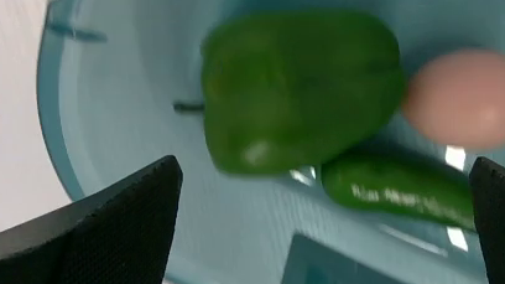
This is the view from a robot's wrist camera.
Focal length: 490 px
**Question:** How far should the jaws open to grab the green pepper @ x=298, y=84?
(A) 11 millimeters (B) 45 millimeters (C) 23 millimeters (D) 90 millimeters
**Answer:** (D) 90 millimeters

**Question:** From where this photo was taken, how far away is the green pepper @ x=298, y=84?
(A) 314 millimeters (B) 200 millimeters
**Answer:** (B) 200 millimeters

